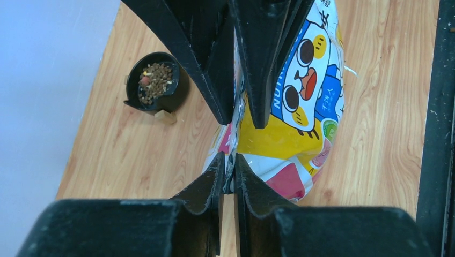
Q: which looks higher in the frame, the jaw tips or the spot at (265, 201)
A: The jaw tips are higher in the frame.
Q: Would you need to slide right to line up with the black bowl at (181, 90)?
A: No.
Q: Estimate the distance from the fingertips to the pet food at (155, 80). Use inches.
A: I'd put it at 15.1 in.
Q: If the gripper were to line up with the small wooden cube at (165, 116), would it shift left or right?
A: Confirmed: left.
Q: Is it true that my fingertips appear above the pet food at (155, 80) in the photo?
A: No.
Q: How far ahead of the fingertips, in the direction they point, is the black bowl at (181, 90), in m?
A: 0.269 m or so.
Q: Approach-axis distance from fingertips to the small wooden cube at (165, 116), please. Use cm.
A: About 22.2 cm.
